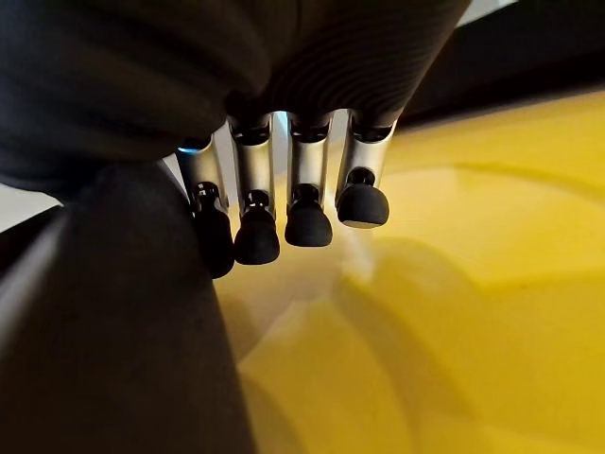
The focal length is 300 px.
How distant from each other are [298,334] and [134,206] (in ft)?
0.517

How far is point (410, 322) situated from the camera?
0.544ft

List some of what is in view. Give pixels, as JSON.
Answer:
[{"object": "dark mass", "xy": [122, 331]}]

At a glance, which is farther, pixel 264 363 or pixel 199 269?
pixel 264 363

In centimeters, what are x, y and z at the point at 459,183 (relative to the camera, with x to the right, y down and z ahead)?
(10.5, -3.6, 18.3)

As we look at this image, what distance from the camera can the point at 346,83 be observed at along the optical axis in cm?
7.2

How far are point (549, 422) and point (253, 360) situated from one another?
162 millimetres

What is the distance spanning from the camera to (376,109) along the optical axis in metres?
0.081

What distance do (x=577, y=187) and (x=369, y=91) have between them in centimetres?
14.3

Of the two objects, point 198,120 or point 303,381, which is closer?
point 198,120

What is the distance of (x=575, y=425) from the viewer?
0.367 ft

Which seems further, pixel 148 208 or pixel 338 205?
pixel 338 205

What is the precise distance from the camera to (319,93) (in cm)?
7.5

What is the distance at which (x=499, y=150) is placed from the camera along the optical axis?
0.582 feet

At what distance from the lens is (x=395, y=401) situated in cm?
15.4

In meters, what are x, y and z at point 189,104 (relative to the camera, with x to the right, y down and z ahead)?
(-0.020, -0.028, 0.061)

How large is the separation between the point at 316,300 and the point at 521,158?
0.148m

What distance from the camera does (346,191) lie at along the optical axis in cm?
10.8
